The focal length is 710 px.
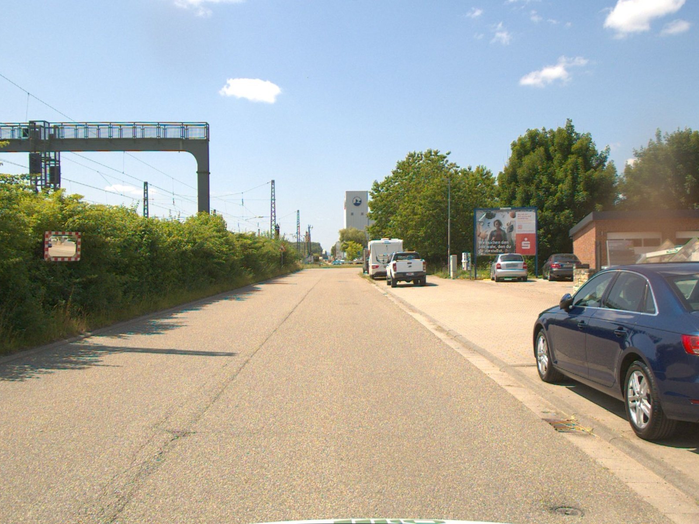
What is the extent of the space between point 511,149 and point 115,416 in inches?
1891

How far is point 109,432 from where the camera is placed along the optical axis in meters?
6.15

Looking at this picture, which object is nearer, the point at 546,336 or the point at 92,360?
the point at 546,336

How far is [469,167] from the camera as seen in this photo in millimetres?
61350

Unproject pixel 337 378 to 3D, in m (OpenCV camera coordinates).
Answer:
(-0.16, 1.40, 8.90)

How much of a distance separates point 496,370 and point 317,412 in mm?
3680

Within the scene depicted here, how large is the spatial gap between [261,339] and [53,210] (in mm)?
4777

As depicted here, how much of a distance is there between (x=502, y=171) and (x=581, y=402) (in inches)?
1842

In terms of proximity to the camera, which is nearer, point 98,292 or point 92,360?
point 92,360

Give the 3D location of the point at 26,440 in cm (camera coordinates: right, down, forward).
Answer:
(-268, 141, 586)

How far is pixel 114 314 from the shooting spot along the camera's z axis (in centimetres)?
1572

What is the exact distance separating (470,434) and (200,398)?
304 cm

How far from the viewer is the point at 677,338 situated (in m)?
5.47

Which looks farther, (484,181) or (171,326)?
(484,181)

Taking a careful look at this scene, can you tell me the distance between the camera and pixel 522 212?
43.3 metres

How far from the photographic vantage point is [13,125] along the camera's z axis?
4380cm

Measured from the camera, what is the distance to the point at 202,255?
29007 millimetres

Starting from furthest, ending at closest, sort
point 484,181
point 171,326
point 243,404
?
point 484,181, point 171,326, point 243,404

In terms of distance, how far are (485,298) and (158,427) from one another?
1898 cm

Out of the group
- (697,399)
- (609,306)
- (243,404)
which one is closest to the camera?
(697,399)

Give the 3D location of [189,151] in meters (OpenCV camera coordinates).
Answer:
(-9.96, -6.57, 44.07)

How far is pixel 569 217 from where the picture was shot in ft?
141

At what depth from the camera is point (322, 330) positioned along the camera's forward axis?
1489cm
